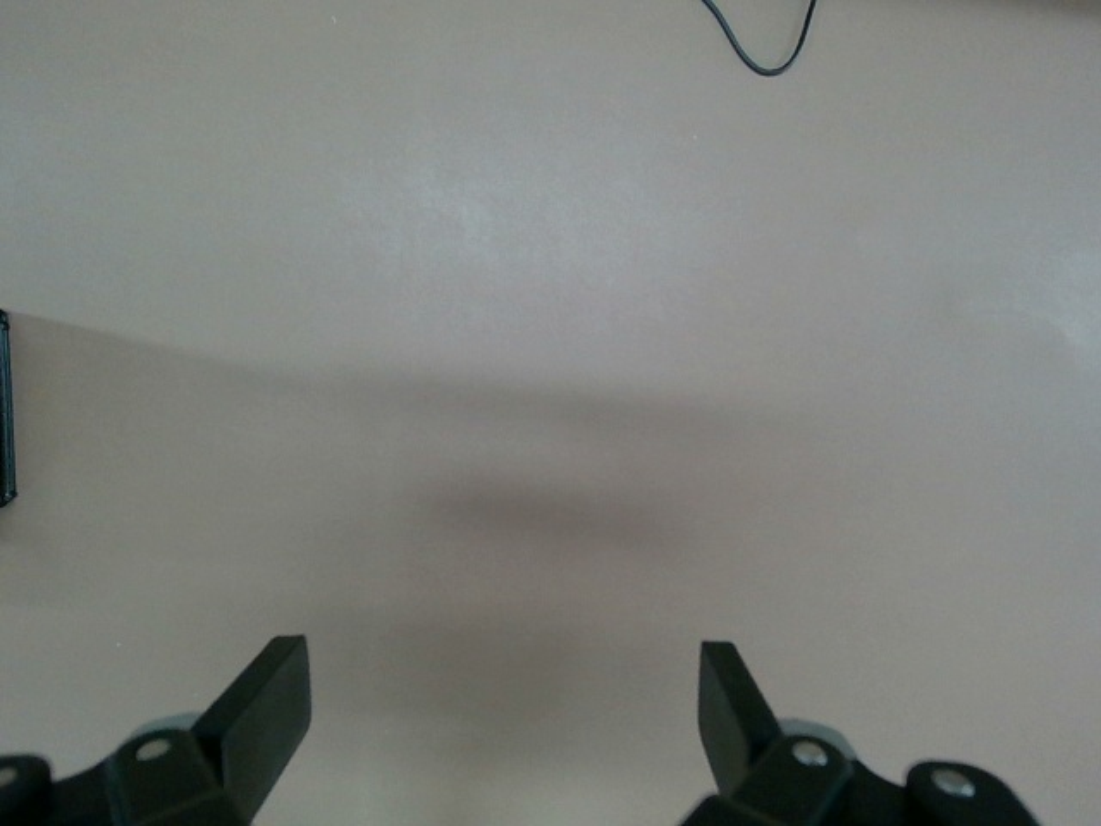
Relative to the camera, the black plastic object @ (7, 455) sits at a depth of 53 centimeters.
